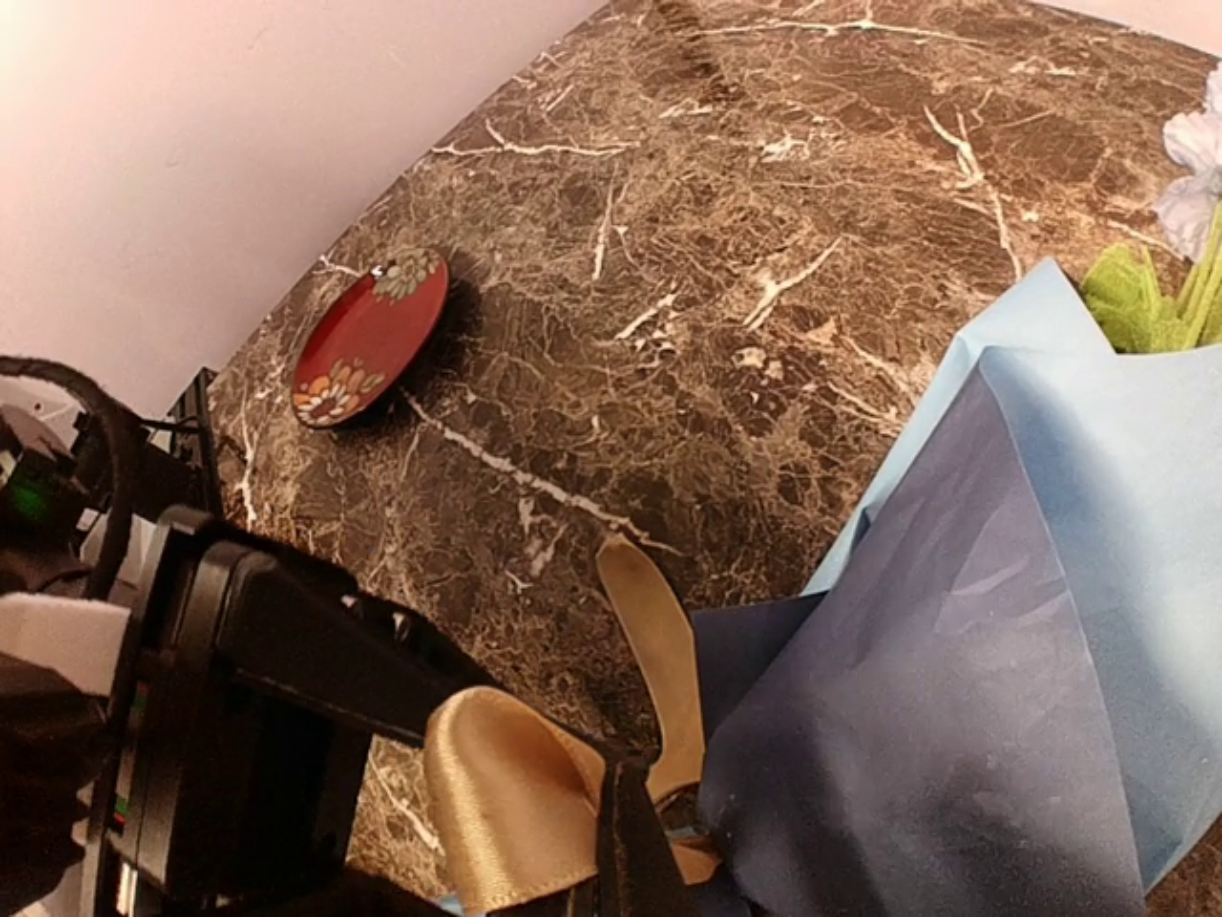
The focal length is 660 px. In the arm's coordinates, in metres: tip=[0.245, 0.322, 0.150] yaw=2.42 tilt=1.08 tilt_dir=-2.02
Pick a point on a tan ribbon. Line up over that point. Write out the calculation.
Tan ribbon: pixel (516, 784)
Going straight down, the gripper lands at: (595, 792)
Offset right in the image: about 0.003 m
Offset up in the image: about -0.001 m
Image right, in the arm's axes = (cos(yaw), sin(yaw)) = (cos(2.42), sin(2.42)) = (-0.751, 0.661)
Image up, in the arm's axes = (-sin(yaw), cos(yaw)) = (-0.661, -0.751)
Move = offset right * image right + offset up * image up = 0.003 * (-0.751, 0.661) + (-0.001) * (-0.661, -0.751) = (-0.002, 0.003) m
Target = tip + move = (0.245, 0.322) + (-0.002, 0.003) = (0.243, 0.325) m
Distance to move = sqrt((-0.002)^2 + 0.003^2) = 0.004 m
Lined up to begin with (within 0.02 m)? 0.004 < 0.02, so yes
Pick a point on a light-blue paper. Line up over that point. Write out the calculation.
Light-blue paper: pixel (1117, 434)
Going straight down, the gripper lands at: (595, 792)
Offset right in the image: about 0.115 m
Offset up in the image: about 0.064 m
Image right, in the arm's axes = (cos(yaw), sin(yaw)) = (cos(2.42), sin(2.42)) = (-0.751, 0.661)
Image up, in the arm's axes = (-sin(yaw), cos(yaw)) = (-0.661, -0.751)
Move = offset right * image right + offset up * image up = 0.115 * (-0.751, 0.661) + 0.064 * (-0.661, -0.751) = (-0.129, 0.028) m
Target = tip + move = (0.245, 0.322) + (-0.129, 0.028) = (0.116, 0.350) m
Distance to move = sqrt((-0.129)^2 + 0.028^2) = 0.132 m
Lined up to begin with (within 0.02 m)? 0.132 >= 0.02, so no
